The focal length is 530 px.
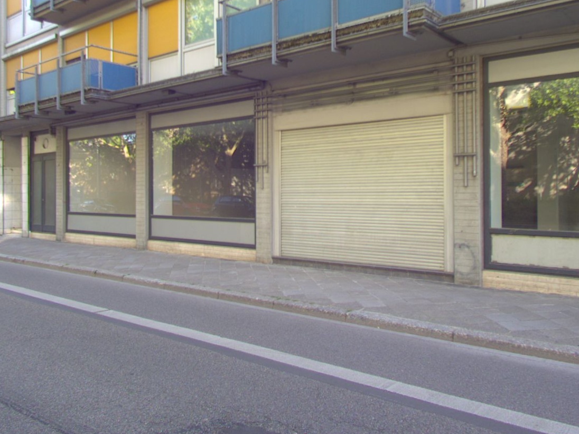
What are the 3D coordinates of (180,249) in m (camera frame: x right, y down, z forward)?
(-2.55, 0.73, 12.17)

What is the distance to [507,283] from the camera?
26.0 ft

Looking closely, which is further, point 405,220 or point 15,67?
point 15,67

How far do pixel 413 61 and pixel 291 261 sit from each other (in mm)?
4177

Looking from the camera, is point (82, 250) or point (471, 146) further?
point (82, 250)

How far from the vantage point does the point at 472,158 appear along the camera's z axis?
26.4ft

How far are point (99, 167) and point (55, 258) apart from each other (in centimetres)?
474

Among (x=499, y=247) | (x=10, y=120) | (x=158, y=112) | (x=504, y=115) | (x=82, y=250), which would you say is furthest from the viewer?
(x=10, y=120)

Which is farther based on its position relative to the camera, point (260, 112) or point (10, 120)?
point (10, 120)

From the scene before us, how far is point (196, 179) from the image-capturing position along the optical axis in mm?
19521

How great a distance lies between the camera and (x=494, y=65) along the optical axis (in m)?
7.93

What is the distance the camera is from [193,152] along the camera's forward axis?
63.4 feet

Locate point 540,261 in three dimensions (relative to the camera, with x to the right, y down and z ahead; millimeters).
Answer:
(3474, 590, 7709)

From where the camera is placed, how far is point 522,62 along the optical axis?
25.2ft

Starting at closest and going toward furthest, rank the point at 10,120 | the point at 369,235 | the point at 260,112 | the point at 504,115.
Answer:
the point at 504,115
the point at 369,235
the point at 260,112
the point at 10,120

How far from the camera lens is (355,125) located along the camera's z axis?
368 inches

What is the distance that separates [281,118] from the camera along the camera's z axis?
10.3 meters

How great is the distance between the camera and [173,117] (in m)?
12.3

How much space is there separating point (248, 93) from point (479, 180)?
193 inches

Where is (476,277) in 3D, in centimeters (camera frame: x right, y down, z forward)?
(275, 86, 815)

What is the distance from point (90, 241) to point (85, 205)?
183 centimetres

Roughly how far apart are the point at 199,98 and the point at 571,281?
25.2ft

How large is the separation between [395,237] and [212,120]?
15.9ft
